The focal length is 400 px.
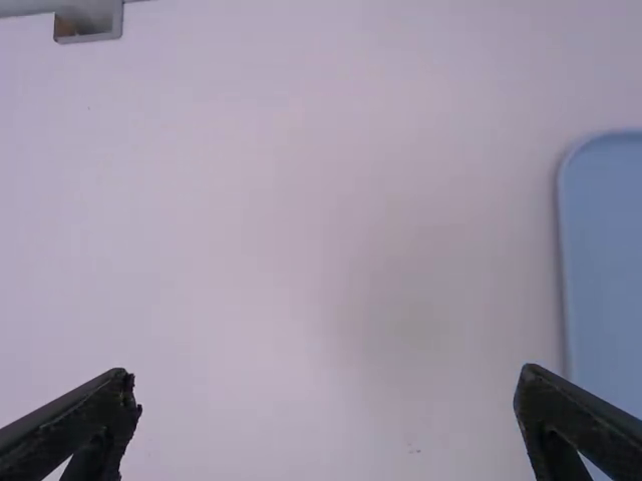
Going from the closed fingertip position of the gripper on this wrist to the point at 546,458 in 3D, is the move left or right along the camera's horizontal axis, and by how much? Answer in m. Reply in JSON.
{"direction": "right", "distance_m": 0.046}

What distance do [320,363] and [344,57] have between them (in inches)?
8.84

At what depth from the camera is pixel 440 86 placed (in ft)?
0.920

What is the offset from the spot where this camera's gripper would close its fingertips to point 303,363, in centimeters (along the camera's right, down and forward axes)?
(-1.4, 4.8, 18.0)

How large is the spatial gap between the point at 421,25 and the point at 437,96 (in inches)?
2.23

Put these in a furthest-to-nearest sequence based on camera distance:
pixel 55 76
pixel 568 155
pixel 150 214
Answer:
pixel 55 76, pixel 150 214, pixel 568 155

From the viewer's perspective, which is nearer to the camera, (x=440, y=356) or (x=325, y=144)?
(x=440, y=356)

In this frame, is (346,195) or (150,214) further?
(150,214)

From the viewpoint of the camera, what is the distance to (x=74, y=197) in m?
0.316

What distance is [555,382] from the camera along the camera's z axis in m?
0.080

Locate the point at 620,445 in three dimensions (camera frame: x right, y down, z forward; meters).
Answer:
(0.048, 0.032, 0.062)

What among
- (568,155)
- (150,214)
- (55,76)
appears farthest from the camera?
(55,76)

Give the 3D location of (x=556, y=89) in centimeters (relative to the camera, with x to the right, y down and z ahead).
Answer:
(16.1, -10.7, 26.8)

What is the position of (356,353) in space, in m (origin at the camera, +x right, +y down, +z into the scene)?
(0.024, 0.074, 0.270)

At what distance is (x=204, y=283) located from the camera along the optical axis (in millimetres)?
292

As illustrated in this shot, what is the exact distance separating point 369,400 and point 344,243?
0.109 metres

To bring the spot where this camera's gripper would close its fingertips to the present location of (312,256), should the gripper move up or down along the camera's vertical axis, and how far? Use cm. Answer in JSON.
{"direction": "up", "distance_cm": 2.7}

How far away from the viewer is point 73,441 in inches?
2.88

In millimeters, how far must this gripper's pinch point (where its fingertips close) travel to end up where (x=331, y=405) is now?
190

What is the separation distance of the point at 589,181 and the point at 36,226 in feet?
1.362

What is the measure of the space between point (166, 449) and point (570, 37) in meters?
0.409

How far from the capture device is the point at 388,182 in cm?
27.9

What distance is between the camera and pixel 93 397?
0.079m

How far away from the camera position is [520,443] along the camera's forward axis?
24.9cm

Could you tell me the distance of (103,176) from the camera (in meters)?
0.314

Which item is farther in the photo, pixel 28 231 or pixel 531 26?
pixel 28 231

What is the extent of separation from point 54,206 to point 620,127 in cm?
42.3
